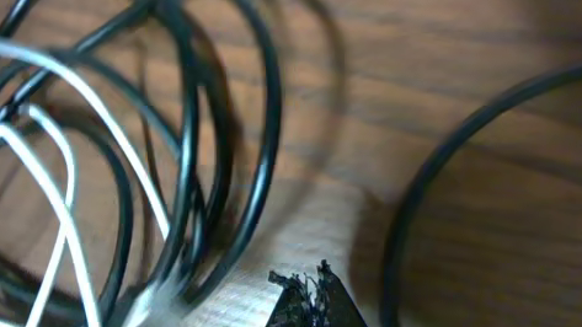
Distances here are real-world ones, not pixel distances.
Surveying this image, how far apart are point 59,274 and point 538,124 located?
0.173m

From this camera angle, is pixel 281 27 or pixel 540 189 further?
pixel 281 27

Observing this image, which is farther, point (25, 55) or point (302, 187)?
point (25, 55)

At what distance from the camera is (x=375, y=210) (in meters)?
0.121

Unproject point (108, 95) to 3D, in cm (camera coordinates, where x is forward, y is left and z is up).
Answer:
(15.6, 7.0, 2.6)

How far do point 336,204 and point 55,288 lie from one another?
114mm

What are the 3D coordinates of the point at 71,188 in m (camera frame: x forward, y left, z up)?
(0.154, 0.084, -0.010)

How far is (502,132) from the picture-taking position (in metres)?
0.113

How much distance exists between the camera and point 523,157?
111 millimetres

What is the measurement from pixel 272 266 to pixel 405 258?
4.2cm

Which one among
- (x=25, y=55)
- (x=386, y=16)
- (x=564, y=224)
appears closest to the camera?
(x=564, y=224)

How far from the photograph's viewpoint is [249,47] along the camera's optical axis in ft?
0.462

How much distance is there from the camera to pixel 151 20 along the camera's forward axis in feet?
0.507

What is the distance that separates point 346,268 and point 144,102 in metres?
0.093

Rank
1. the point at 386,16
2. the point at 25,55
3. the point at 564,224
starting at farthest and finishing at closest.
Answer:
the point at 25,55
the point at 386,16
the point at 564,224

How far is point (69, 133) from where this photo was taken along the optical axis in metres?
0.160

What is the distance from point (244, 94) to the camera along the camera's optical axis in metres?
0.139

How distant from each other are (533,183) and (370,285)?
2.15 inches

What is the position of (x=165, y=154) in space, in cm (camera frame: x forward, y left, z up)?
(14.6, 4.5, 0.3)

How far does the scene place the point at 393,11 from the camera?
12.7 centimetres

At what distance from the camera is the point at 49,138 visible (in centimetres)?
16.3

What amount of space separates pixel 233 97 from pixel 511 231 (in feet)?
0.318

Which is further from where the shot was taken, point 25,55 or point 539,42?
point 25,55
